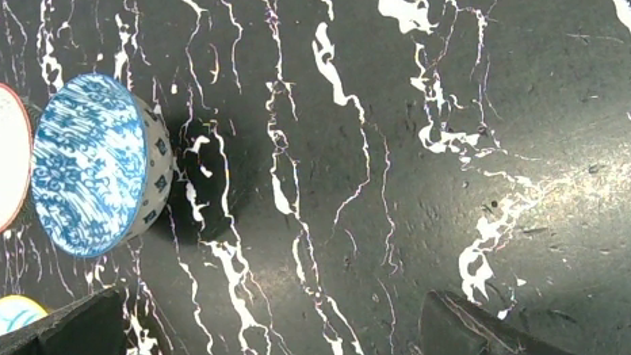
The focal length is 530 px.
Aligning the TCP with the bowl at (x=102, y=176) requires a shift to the left.
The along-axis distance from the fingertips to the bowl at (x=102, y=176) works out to 21 cm.
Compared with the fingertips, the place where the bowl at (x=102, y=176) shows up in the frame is higher.
